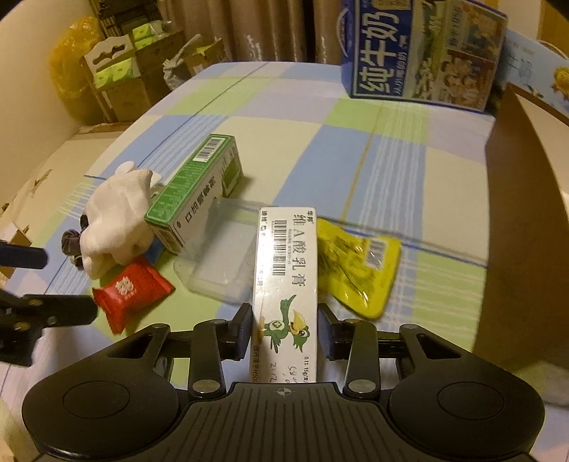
What's the camera's distance to pixel x=86, y=184?
[A] 0.162 m
[B] 0.329 m
B
Pixel x=426, y=398 or pixel x=466, y=95, farther from camera?
[A] pixel x=426, y=398
[B] pixel x=466, y=95
B
Tell me the distance from the viewpoint to pixel x=416, y=249.
[A] 0.151 m
[B] 0.218 m
[C] 0.315 m
B
whats closer to the camera pixel x=154, y=316 or pixel x=291, y=52
[A] pixel x=291, y=52
[B] pixel x=154, y=316
B
Calculate the distance from pixel x=416, y=249 to pixel x=86, y=184.
[A] 0.451 m
[B] 0.052 m
[C] 0.106 m
[D] 0.219 m
A
